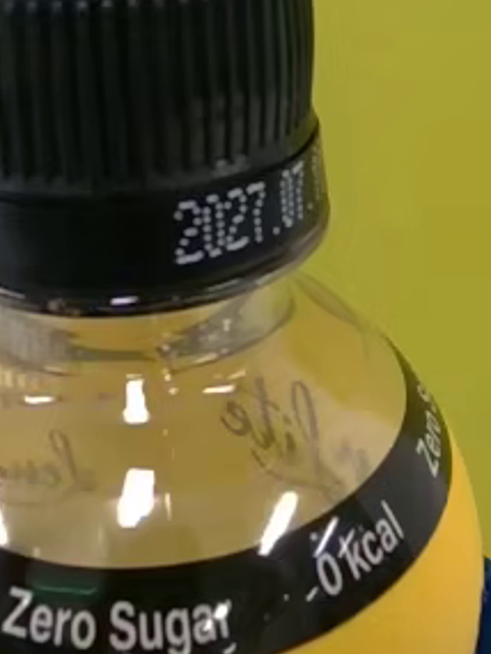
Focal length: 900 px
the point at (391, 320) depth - 16.2 cm.
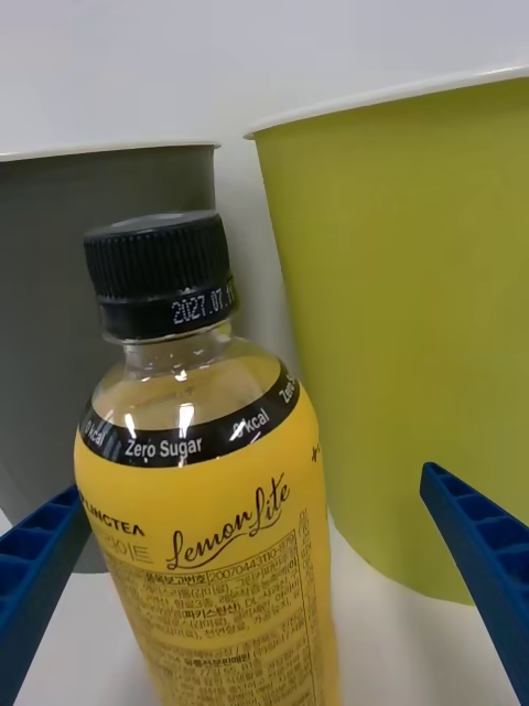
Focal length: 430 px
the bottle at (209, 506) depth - 8.7 cm.
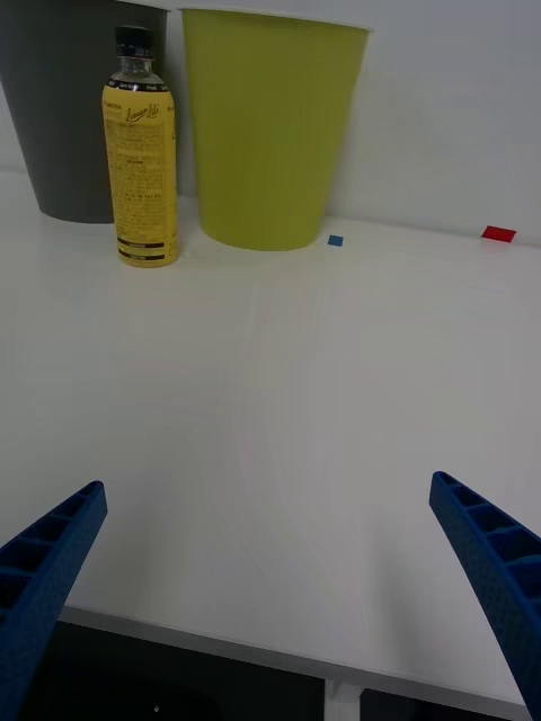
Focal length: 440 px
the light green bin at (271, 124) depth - 44.4 cm.
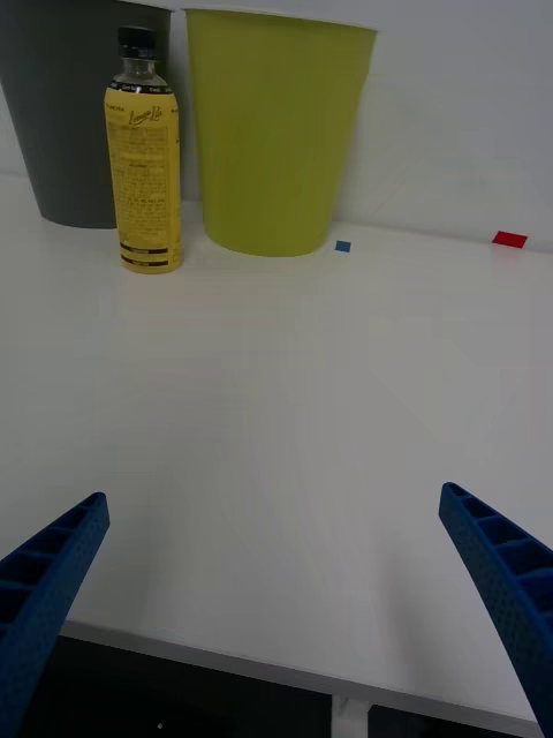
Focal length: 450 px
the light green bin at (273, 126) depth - 44.3 cm.
